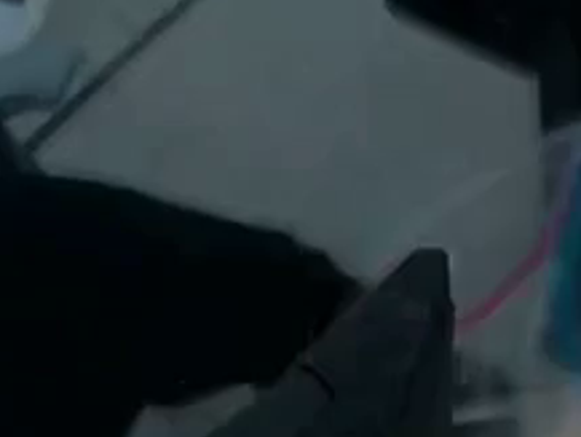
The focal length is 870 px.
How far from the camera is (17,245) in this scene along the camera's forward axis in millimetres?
768

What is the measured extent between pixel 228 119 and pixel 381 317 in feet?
6.307

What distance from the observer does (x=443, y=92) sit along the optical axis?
1.730m

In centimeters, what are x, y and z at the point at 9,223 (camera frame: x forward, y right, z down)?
(78.0, -22.8, 0.2)

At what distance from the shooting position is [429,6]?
0.220 meters

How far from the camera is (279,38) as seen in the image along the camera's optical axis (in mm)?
2135

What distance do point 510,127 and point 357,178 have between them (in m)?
0.306

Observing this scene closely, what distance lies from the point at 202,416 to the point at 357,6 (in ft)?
3.597

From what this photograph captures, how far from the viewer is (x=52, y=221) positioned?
2.589ft

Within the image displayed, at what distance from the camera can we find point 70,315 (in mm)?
770

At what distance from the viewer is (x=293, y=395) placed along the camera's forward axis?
0.071 metres

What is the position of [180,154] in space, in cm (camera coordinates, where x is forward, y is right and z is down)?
(197.8, -23.0, -14.5)

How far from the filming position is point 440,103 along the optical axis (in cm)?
170.8

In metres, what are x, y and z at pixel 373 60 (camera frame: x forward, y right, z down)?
(1.910, 0.187, -0.350)

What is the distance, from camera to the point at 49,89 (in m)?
0.905
